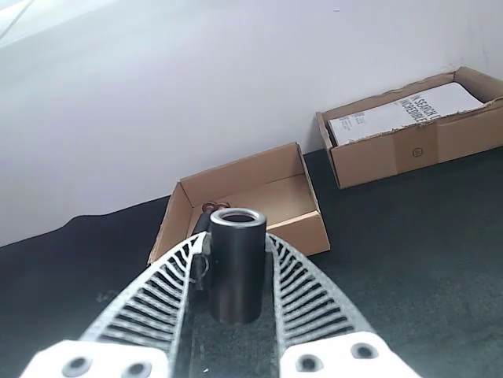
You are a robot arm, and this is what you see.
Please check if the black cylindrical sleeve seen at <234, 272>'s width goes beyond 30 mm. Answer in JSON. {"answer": false}
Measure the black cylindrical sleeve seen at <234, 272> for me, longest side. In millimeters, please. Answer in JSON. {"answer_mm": 40}
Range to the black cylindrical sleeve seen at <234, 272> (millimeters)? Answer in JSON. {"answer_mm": 120}
